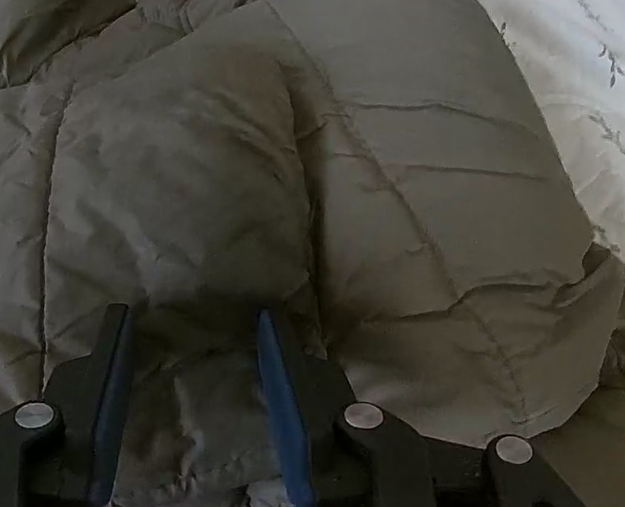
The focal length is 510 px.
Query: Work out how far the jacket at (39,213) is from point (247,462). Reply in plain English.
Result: Straight-line distance, the jacket at (39,213) to point (247,462): 0.083 m.
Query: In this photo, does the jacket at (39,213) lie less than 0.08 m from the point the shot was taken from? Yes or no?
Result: no
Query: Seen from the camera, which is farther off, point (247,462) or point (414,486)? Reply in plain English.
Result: Of point (247,462) and point (414,486), the one with the larger depth is point (247,462).
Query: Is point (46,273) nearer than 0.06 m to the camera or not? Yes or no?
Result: no
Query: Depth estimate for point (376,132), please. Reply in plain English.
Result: Point (376,132) lies at roughly 0.142 m from the camera.
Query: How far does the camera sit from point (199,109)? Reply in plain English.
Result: The z-distance from the camera to point (199,109) is 0.126 m.
